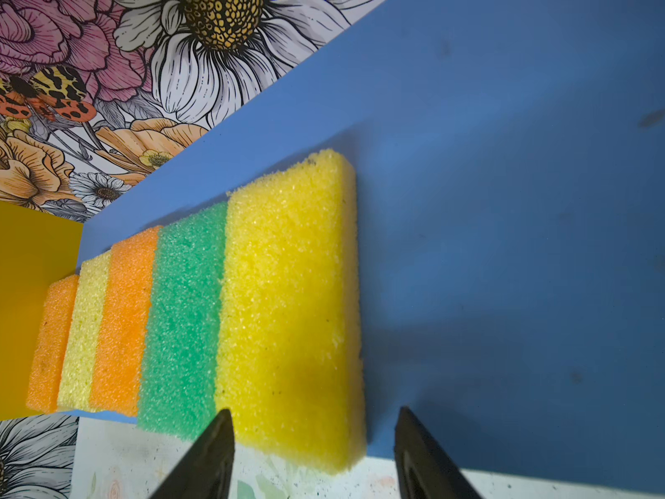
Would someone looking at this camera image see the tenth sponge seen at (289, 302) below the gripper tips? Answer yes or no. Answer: No.
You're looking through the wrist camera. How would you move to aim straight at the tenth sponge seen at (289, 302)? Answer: Left 0.009 m, then up 0.021 m.
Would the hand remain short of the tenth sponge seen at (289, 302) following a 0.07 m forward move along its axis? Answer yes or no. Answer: No.
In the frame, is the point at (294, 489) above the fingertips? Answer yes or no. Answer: No.
